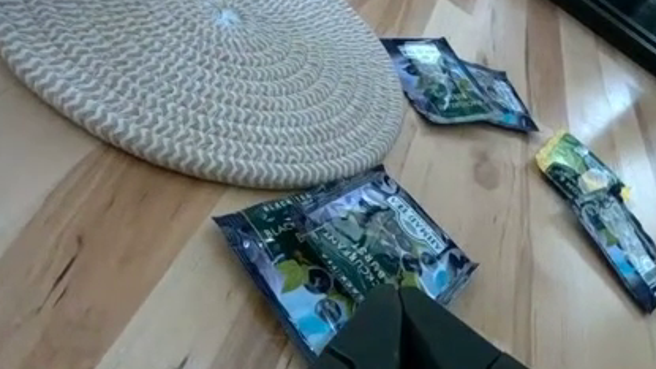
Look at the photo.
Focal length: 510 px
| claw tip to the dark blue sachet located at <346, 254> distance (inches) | 3.2 |
